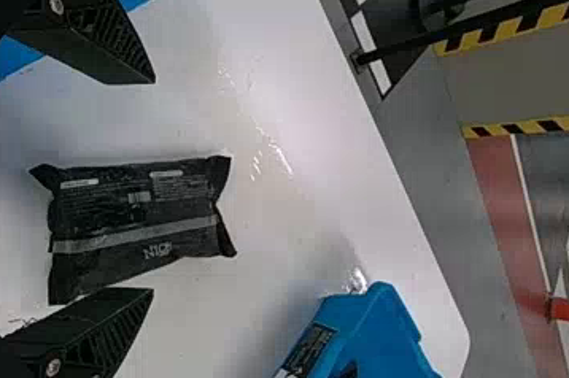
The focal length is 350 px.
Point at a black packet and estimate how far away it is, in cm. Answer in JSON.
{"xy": [134, 218], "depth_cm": 23.2}
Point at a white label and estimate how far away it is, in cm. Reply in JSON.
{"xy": [81, 183], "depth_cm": 21.4}
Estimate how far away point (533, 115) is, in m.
2.01
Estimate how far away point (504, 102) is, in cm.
206.1
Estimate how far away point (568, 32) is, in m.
1.67
